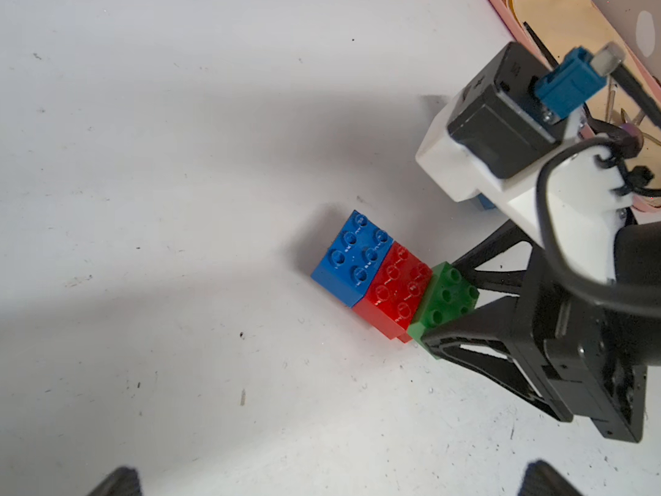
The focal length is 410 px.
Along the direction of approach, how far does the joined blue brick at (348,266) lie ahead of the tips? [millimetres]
About 161 mm.
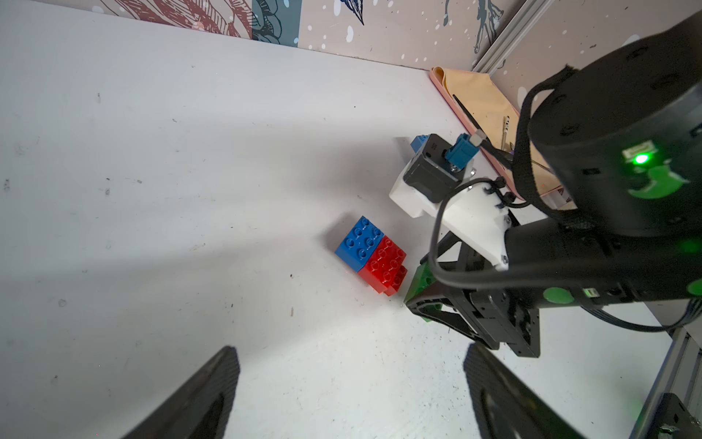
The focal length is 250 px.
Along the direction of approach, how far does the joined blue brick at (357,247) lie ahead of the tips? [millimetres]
About 156 mm.
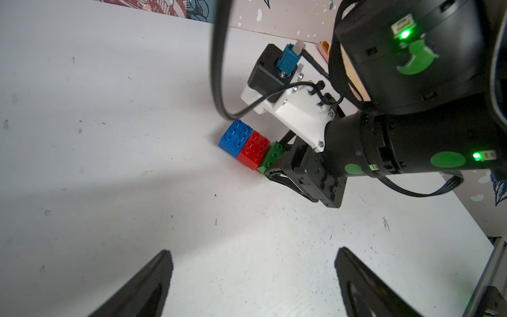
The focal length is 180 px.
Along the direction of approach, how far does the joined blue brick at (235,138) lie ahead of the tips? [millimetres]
About 187 mm.
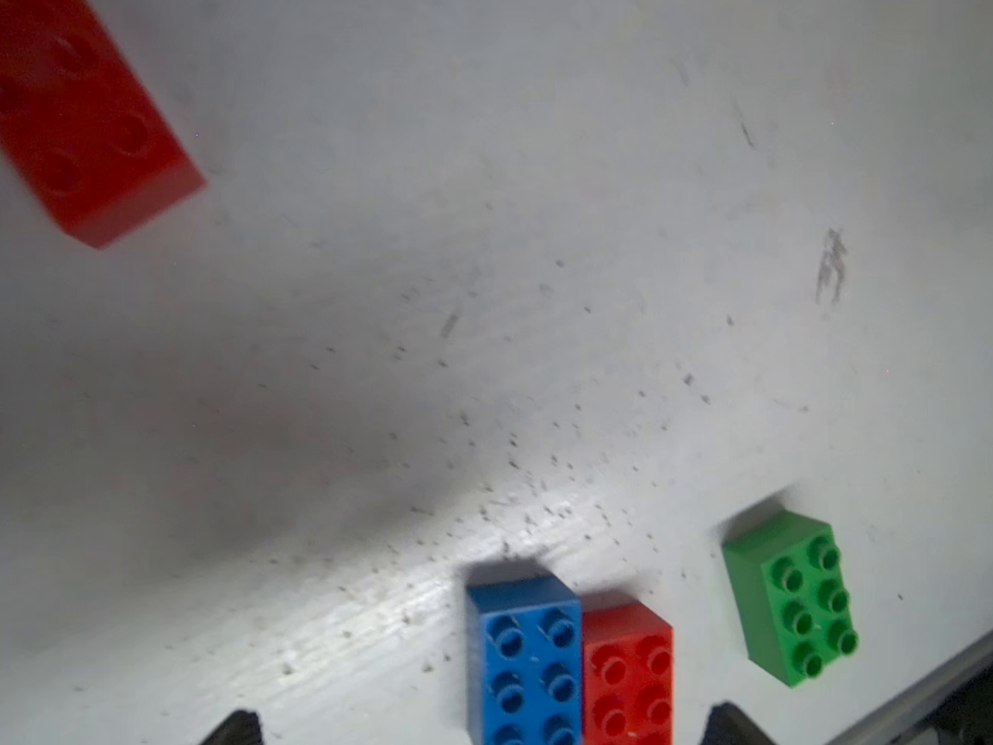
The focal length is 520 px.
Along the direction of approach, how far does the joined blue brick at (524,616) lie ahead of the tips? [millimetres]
About 52 mm.
